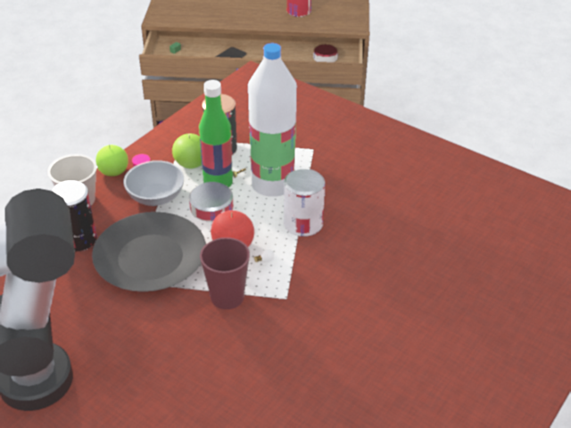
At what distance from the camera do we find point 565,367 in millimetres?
1359

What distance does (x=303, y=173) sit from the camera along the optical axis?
60.95 inches

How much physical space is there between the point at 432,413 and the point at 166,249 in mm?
567

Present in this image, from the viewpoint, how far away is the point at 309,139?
180.9 centimetres

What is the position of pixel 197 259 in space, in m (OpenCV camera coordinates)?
(-0.157, 0.082, 1.509)

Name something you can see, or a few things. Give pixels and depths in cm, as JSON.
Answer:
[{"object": "plate", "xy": [148, 251], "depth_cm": 154.4}]

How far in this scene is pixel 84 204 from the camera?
148.7 centimetres

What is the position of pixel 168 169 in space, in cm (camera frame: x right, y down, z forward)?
(-23.5, -8.8, 168.5)

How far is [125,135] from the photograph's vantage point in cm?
330.5

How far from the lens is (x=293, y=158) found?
1.639 metres

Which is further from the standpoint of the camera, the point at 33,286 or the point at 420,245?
the point at 420,245

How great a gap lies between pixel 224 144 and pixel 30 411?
0.605 meters

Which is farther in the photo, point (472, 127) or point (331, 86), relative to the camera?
point (472, 127)

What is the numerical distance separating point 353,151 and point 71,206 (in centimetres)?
61.4

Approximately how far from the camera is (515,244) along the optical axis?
1.571 meters

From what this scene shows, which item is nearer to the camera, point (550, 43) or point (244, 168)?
point (244, 168)

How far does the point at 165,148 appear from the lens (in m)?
1.782

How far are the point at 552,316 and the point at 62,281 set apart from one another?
85.5 centimetres
